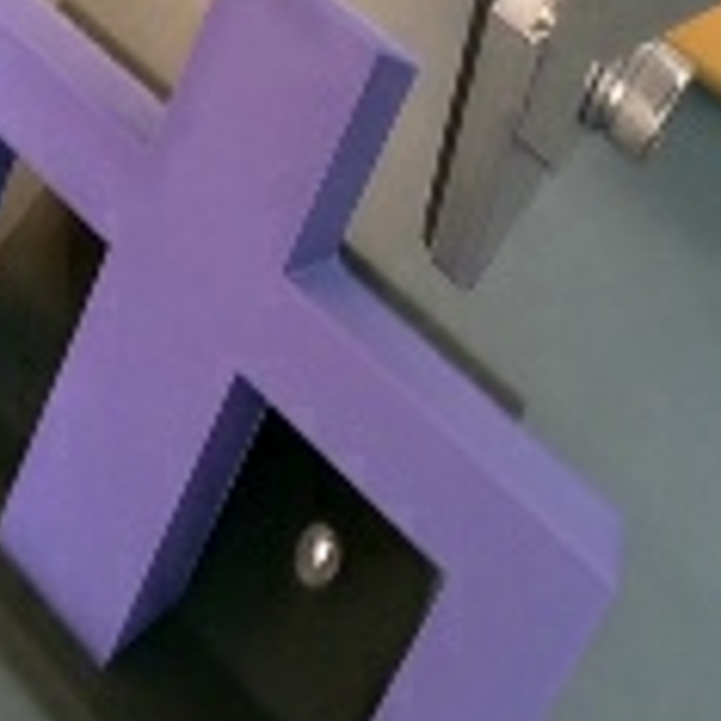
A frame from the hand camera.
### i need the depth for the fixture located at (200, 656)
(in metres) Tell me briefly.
Its depth is about 0.205 m.

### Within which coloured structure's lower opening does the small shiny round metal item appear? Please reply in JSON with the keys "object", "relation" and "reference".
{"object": "small shiny round metal item", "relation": "in the lower opening of", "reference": "purple structure"}

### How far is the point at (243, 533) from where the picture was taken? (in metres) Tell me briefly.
It's roughly 0.218 m from the lens.

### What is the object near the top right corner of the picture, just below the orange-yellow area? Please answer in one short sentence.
It is a shiny, silver-coloured cylindrical metal part.

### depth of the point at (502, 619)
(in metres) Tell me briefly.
It's about 0.160 m away.

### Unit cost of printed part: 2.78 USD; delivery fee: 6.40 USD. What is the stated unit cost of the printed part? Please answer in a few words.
2.78 USD

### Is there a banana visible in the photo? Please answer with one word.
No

